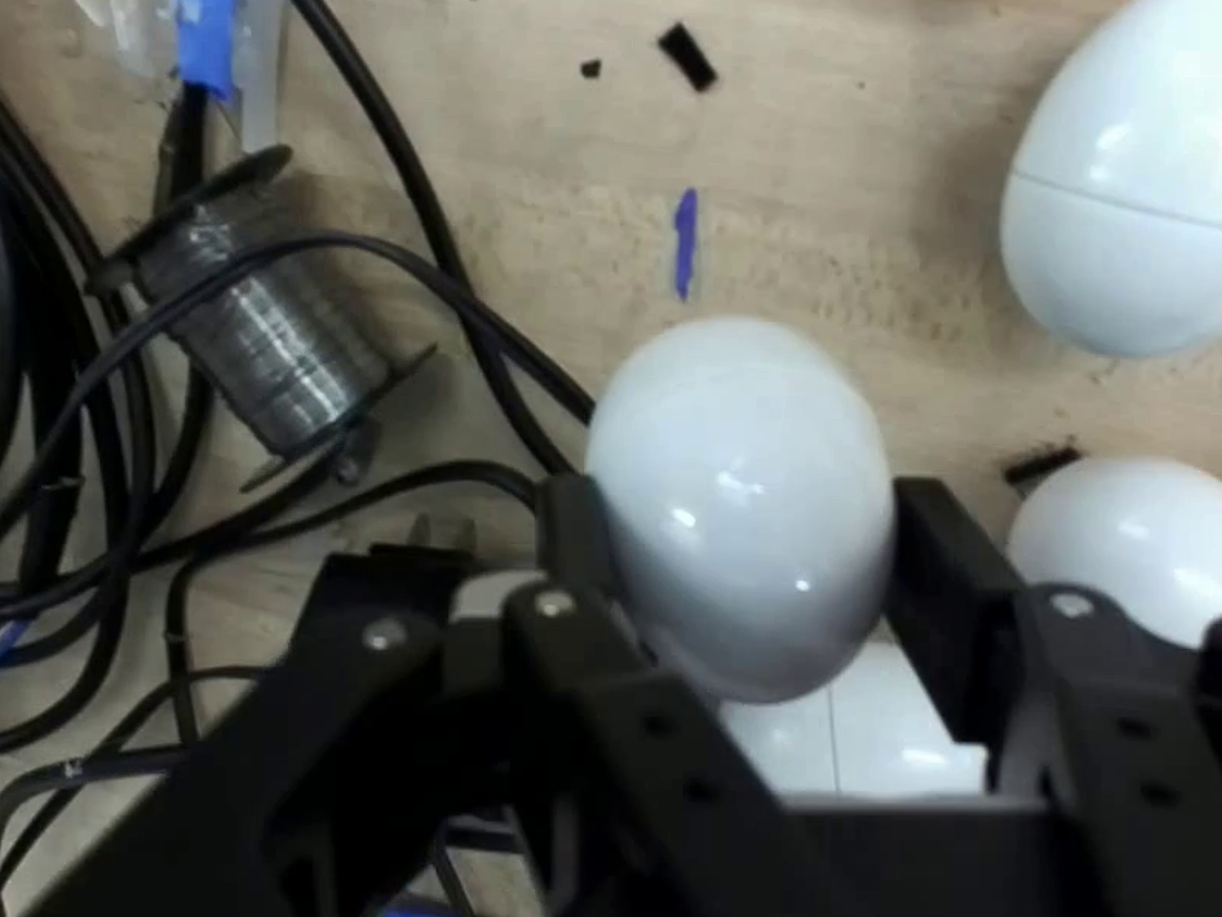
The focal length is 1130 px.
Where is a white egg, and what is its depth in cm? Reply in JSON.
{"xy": [737, 446], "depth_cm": 14.5}
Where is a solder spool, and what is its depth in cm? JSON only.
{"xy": [278, 345], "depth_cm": 23.7}
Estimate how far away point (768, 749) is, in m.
0.236
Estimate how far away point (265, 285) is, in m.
0.236
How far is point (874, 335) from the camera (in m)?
0.236
